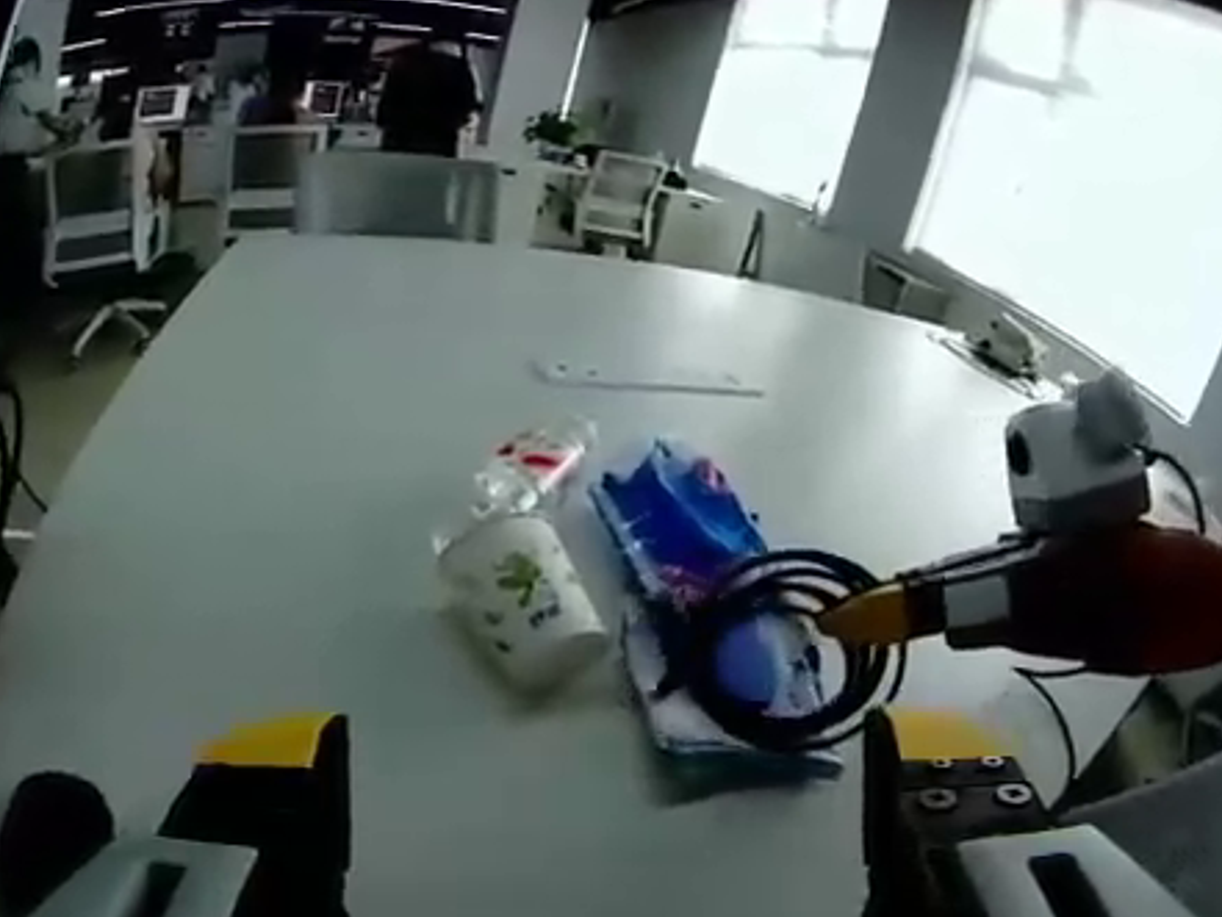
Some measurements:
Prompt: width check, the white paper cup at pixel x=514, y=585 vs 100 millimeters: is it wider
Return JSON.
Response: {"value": false}

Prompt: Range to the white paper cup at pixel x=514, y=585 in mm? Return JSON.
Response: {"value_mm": 283}

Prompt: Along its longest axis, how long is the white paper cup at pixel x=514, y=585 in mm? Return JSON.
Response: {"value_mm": 89}

